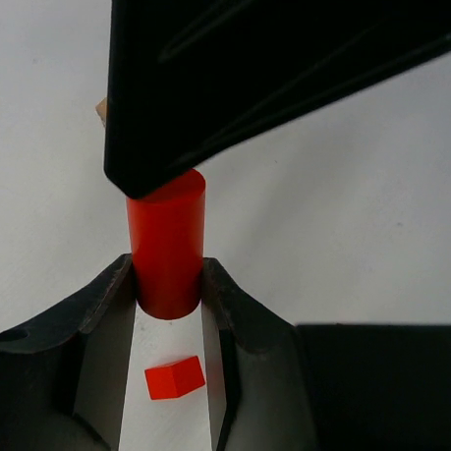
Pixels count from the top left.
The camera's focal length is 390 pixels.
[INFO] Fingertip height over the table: 20.1 cm
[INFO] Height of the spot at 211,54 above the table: 28.6 cm
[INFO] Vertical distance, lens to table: 35.0 cm
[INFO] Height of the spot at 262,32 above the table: 29.0 cm
